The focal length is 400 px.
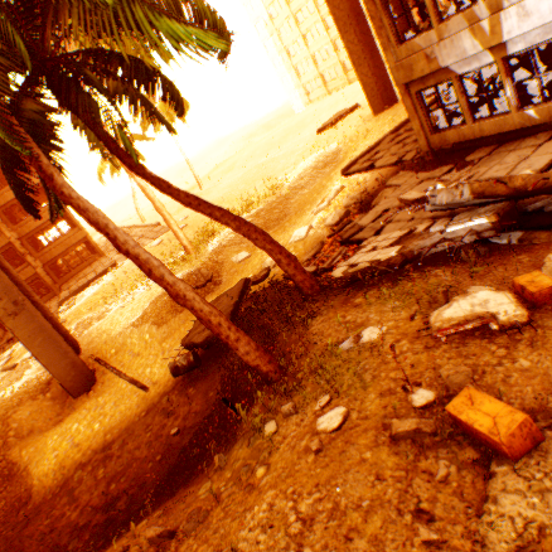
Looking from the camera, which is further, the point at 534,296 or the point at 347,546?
the point at 534,296

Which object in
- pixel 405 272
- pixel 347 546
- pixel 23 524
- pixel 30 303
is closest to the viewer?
pixel 347 546

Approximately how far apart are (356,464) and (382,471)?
32 cm

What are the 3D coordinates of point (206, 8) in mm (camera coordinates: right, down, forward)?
(-1583, -5848, 9061)

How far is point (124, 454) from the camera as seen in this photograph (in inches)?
426

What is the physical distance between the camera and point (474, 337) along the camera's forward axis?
229 inches

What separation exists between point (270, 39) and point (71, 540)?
245ft

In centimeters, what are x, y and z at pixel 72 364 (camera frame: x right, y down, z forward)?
(-864, 379, 1613)

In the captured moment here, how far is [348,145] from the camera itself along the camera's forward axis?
25.9 meters

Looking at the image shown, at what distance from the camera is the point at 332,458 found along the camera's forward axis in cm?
481

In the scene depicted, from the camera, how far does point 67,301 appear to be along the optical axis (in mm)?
27184

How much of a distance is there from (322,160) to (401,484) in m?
24.1

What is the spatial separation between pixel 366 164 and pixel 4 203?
31597 millimetres

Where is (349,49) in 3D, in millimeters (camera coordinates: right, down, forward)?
(4315, -13649, 25815)

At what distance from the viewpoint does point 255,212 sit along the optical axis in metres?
23.3

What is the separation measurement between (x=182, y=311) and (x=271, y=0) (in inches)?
2441

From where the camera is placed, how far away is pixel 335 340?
24.8ft

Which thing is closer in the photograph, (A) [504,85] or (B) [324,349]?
(B) [324,349]

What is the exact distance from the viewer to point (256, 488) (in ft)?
16.6

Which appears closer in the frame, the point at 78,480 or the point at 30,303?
the point at 78,480

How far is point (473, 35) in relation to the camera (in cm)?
1169

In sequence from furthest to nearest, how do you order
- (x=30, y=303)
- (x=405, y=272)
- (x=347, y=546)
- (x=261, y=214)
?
1. (x=261, y=214)
2. (x=30, y=303)
3. (x=405, y=272)
4. (x=347, y=546)

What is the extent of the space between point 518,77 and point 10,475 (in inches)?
943
